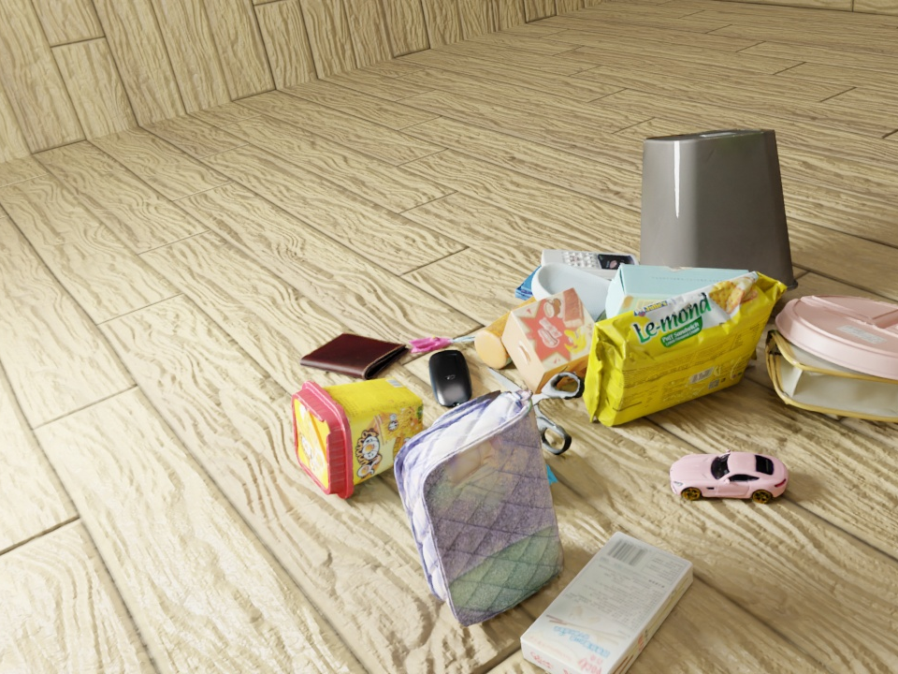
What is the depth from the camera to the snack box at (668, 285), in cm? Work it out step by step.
Opposite edges: (605, 314), (750, 272)
Physical span across the line of sight ≈ 19.0 cm
Span in the image = √((750 - 605)² + (314 - 272)²) = 151 px
Focal length ≈ 860 px
Distance from the camera = focal length × physical span / span in the image = 860 × 19.0 / 151 = 108.2 cm
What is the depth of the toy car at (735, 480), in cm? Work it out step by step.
Opposite edges: (668, 473), (788, 478)
Physical span across the line of sight ≈ 12.5 cm
Span in the image = √((788 - 668)² + (478 - 473)²) = 120 px
Distance from the camera = focal length × physical span / span in the image = 860 × 12.5 / 120 = 89.6 cm
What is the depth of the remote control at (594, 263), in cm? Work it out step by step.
Opposite edges: (540, 257), (635, 263)
Physical span across the line of sight ≈ 14.5 cm
Span in the image = √((635 - 540)² + (263 - 257)²) = 95 px
Distance from the camera = focal length × physical span / span in the image = 860 × 14.5 / 95 = 131.3 cm
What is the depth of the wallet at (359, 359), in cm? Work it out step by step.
Opposite edges: (300, 362), (406, 348)
Physical span across the line of sight ≈ 15.2 cm
Span in the image = √((406 - 300)² + (362 - 348)²) = 107 px
Distance from the camera = focal length × physical span / span in the image = 860 × 15.2 / 107 = 122.2 cm
